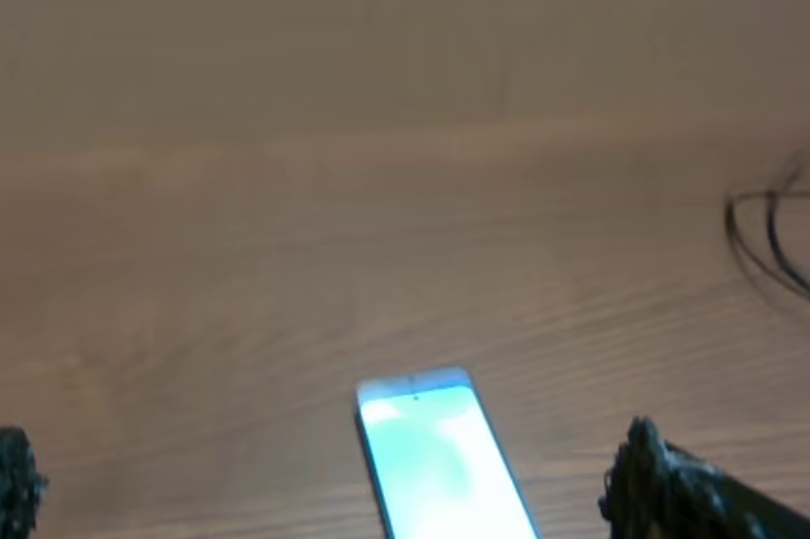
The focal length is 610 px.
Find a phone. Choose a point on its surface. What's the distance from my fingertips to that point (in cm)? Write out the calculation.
Where the fingertips would meet: pixel (329, 463), depth ≈ 9.5 cm
Phone: pixel (464, 538), depth ≈ 31.2 cm
Ahead = object depth − fingertip depth = 31.2 − 9.5 = 21.7 cm
Right of the fingertips ≈ 6.8 cm
Down from the fingertips ≈ 11.5 cm
Total distance = √(ahead² + right² + down²) = √(21.7² + 6.8² + 11.5²) = 25.5 cm
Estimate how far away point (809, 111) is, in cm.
65.7
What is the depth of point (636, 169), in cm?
57.0
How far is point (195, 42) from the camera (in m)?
0.547
